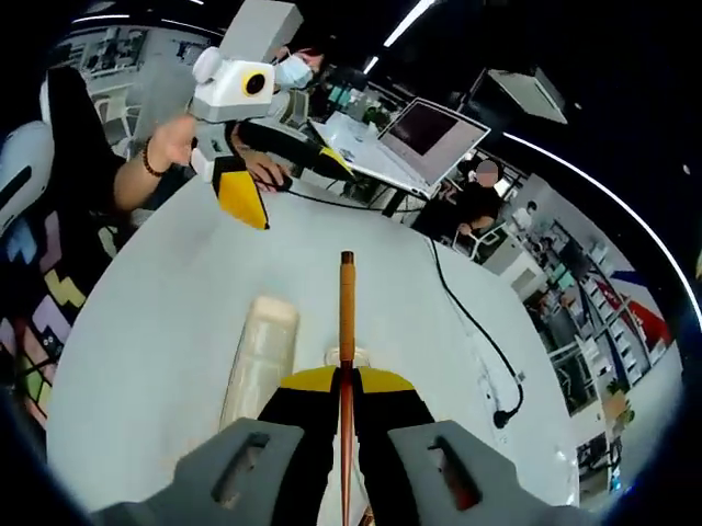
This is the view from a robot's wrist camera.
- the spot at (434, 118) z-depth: 55 cm
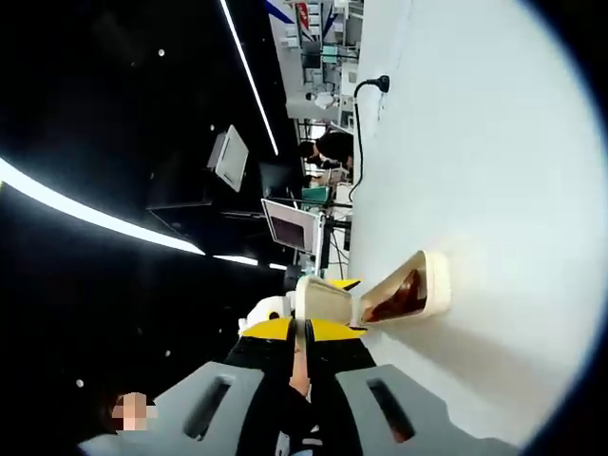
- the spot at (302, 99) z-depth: 505 cm
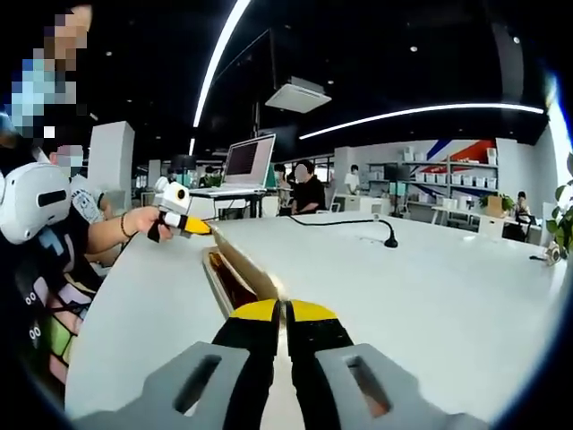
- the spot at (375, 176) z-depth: 506 cm
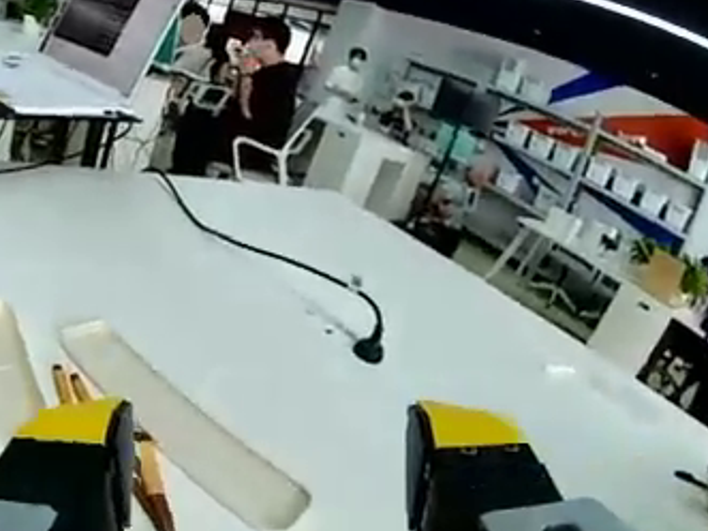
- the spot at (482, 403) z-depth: 53 cm
